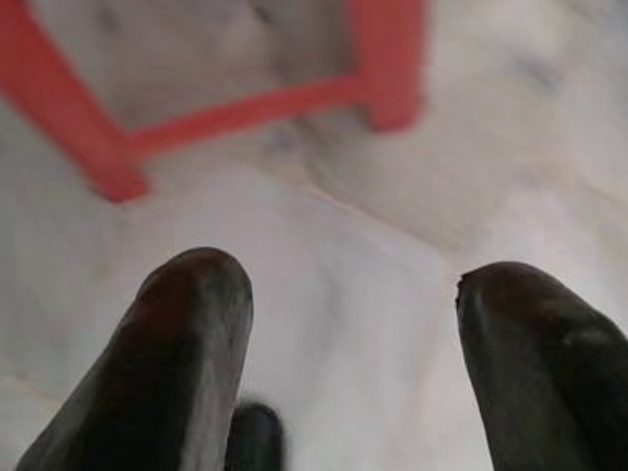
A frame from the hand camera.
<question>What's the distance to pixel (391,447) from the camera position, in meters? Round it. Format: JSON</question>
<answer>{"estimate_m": 0.63}</answer>
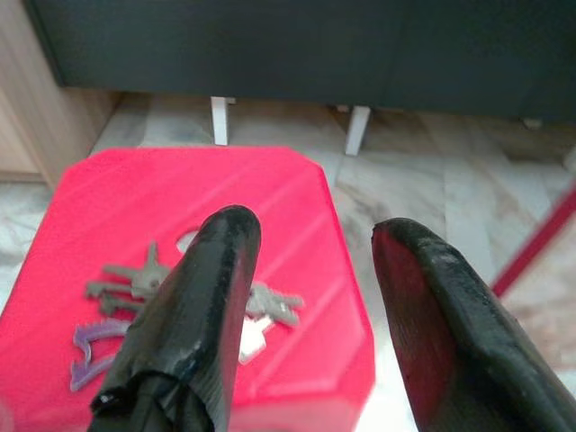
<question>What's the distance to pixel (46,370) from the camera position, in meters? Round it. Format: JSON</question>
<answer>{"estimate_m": 0.22}</answer>
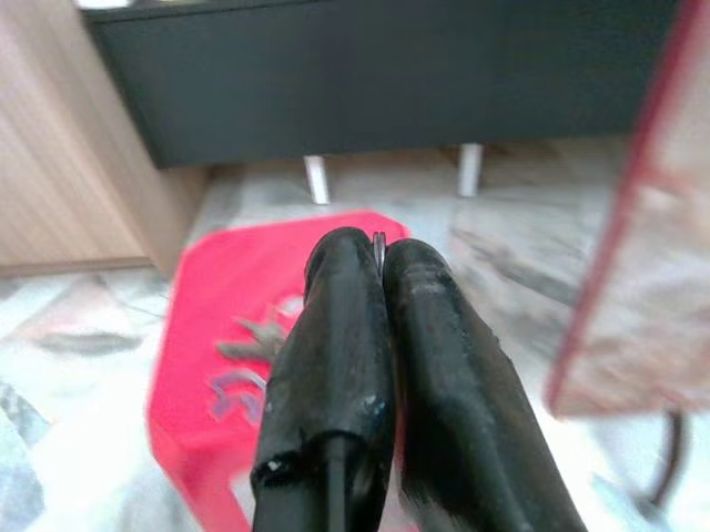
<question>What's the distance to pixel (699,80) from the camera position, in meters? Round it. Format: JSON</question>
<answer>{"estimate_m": 0.25}</answer>
